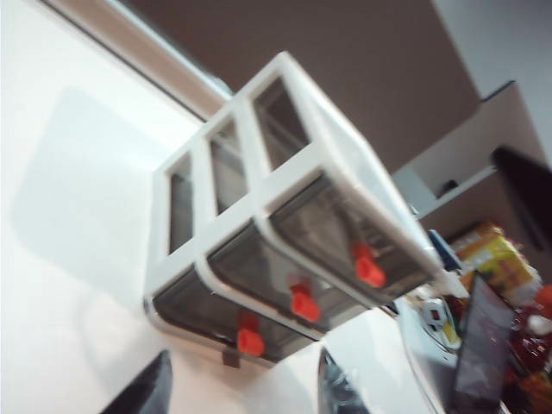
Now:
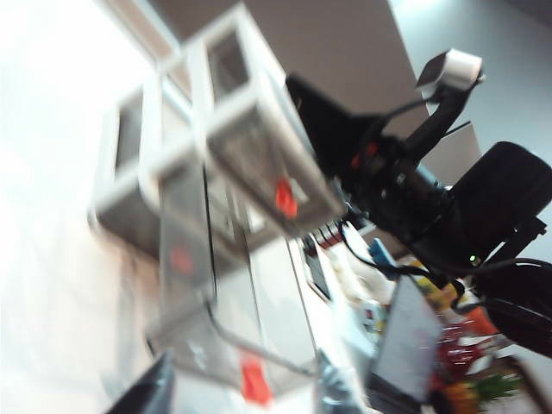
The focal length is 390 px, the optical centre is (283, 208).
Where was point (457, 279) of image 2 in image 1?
moved
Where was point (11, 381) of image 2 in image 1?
out of view
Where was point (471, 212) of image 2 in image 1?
moved
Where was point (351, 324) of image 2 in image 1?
[418, 330]
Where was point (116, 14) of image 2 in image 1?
[134, 22]
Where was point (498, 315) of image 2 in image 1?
moved
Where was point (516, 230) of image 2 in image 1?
moved
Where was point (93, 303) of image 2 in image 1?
out of view
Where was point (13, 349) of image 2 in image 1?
out of view
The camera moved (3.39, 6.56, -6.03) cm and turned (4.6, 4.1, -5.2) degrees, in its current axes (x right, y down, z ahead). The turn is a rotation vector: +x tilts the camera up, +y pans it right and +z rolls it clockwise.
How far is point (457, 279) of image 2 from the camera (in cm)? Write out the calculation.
Match in image 1: it moved, so can't triangulate
Estimated depth ≈ 30.4 cm
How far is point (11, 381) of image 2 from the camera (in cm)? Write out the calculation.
Match in image 1: out of view, so can't triangulate
Estimated depth ≈ 19.1 cm
